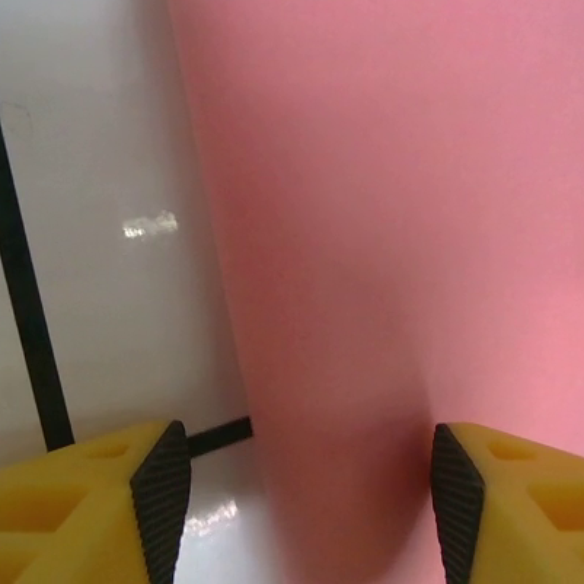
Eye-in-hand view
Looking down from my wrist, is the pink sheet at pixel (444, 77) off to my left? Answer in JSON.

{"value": false}

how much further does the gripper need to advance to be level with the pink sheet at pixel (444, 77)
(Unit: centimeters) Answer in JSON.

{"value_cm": 2.3}

